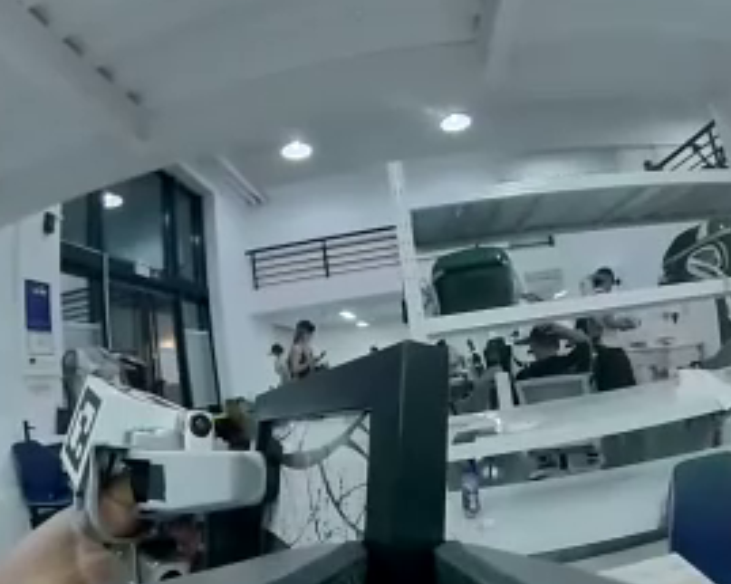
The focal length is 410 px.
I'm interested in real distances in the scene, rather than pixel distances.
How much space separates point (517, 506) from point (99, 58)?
286.3cm

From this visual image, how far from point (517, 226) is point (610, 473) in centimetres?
126.6

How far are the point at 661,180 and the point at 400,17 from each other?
1429 mm

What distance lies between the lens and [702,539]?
96.9 cm

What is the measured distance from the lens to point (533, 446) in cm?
120.8

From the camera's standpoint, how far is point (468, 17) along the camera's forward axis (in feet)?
6.140

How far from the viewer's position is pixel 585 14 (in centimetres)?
177.8

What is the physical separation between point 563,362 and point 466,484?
1.228m

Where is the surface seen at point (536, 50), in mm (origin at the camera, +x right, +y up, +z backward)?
(935, 1398, -2074)

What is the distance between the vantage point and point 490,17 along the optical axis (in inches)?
68.00

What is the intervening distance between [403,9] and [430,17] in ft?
0.497

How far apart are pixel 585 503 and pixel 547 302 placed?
33.95 inches

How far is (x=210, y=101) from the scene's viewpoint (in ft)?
7.607

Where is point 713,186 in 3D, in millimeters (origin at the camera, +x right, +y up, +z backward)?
(1392, 476, -1331)

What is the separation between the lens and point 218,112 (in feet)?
7.651

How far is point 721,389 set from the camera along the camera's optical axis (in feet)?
3.799

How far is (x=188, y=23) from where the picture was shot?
5.663 ft

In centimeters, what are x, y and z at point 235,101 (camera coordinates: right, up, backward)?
(-77.1, 112.6, -231.7)
